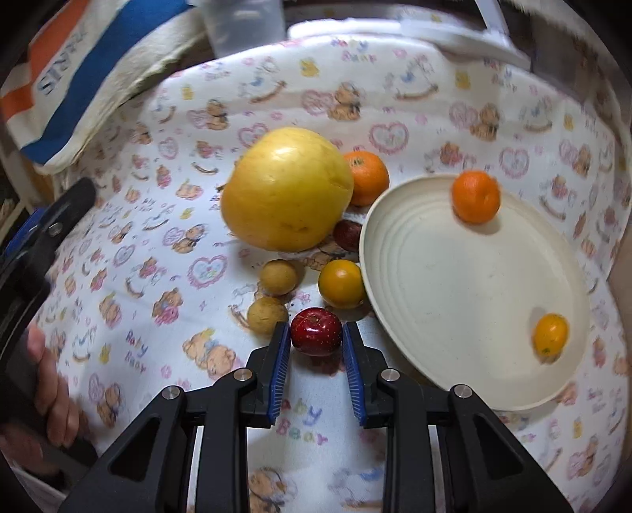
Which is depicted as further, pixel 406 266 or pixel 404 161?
pixel 404 161

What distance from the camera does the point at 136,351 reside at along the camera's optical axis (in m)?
0.140

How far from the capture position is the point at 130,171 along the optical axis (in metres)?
0.271

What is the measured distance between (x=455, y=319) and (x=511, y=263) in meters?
0.078

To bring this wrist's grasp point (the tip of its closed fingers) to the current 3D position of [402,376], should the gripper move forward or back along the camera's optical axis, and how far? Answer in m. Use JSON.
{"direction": "back", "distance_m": 0.055}

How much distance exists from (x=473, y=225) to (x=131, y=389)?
0.301 m

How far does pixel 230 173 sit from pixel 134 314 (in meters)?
0.181

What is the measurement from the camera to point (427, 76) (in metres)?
0.138

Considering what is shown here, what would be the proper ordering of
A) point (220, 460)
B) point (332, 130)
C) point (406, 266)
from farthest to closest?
1. point (332, 130)
2. point (406, 266)
3. point (220, 460)

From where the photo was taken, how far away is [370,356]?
0.089 metres

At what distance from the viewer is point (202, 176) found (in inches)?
10.14

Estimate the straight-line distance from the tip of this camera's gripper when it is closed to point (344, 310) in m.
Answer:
0.027

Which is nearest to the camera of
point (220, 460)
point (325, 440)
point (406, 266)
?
point (220, 460)

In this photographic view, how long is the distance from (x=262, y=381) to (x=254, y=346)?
2.70 inches

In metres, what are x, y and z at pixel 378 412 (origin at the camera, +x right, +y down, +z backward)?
(0.019, 0.045, -0.062)

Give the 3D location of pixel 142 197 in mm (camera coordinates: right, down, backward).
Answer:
(-255, -101, -278)

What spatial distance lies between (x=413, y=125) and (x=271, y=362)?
0.691 ft

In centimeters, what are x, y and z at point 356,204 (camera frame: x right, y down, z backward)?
(3.4, -5.3, -19.8)

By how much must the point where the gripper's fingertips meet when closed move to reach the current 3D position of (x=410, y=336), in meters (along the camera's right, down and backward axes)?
(0.054, 0.004, 0.000)

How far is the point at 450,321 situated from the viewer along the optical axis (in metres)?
0.131

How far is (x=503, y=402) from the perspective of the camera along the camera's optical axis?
78 millimetres

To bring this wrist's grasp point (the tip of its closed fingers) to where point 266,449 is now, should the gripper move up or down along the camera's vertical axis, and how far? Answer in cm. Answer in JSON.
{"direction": "down", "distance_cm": 6.2}

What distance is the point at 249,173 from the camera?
0.123m

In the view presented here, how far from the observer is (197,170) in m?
0.257

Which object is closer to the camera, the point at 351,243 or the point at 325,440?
the point at 325,440

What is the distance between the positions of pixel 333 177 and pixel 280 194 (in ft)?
0.102

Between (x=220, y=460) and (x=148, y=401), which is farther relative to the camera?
(x=148, y=401)
